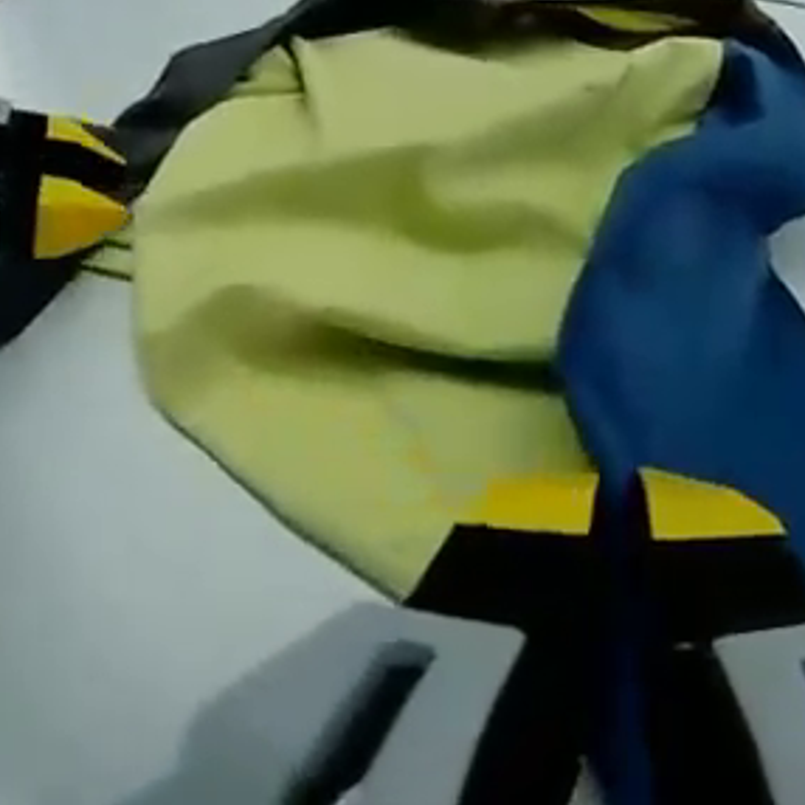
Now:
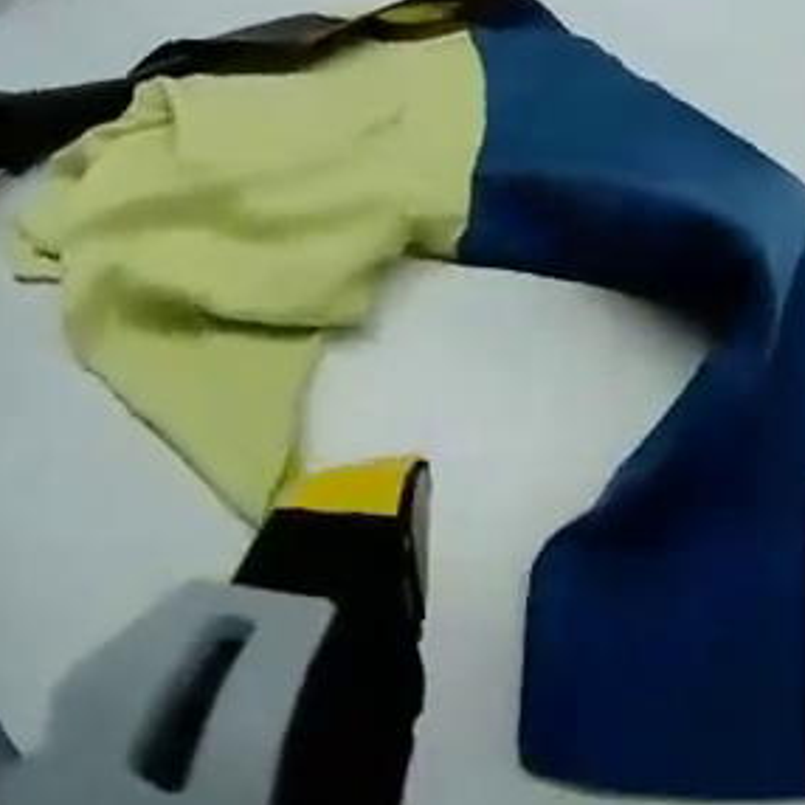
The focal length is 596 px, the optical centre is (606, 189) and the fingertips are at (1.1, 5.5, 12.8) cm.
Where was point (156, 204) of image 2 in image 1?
[268, 189]
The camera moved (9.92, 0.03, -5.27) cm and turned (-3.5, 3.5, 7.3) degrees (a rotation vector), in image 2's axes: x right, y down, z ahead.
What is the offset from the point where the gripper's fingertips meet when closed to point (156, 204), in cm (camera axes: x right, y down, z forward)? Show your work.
In image 1: (268, 189)
Lens distortion: too large to triangulate
Depth ≈ 23.1 cm
Right of the camera ≈ -22.1 cm
Down from the camera ≈ 0.7 cm
From the fingertips = (right, down, depth) - fingertips = (-22.1, 0.7, 23.1) - (1.1, 5.5, 12.8) = (-23.2, -4.8, 10.3) cm
Between the fingers? no
